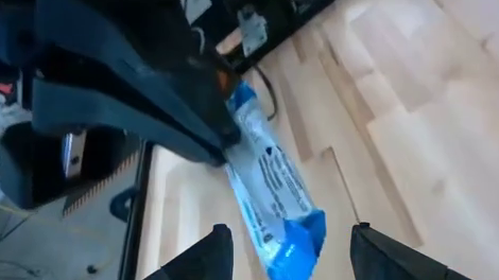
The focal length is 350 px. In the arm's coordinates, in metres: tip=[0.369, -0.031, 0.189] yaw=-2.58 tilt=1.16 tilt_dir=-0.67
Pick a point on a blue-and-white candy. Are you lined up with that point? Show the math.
Blue-and-white candy: at (275, 192)
Going straight down, the gripper lands at: (293, 239)
Offset right in the image ≈ -0.001 m
Offset up in the image ≈ 0.015 m
Image right, in the arm's axes = (cos(yaw), sin(yaw)) = (cos(-2.58), sin(-2.58)) = (-0.846, -0.533)
Image up, in the arm's axes = (-sin(yaw), cos(yaw)) = (0.533, -0.846)
Move = offset right * image right + offset up * image up = -0.001 * (-0.846, -0.533) + 0.015 * (0.533, -0.846) = (0.009, -0.012) m
Goal = tip + move = (0.369, -0.031) + (0.009, -0.012) = (0.378, -0.043) m
Length of the move = sqrt(0.009^2 + (-0.012)^2) = 0.015 m
Lined up (within 0.02 m)? 0.015 < 0.02, so yes
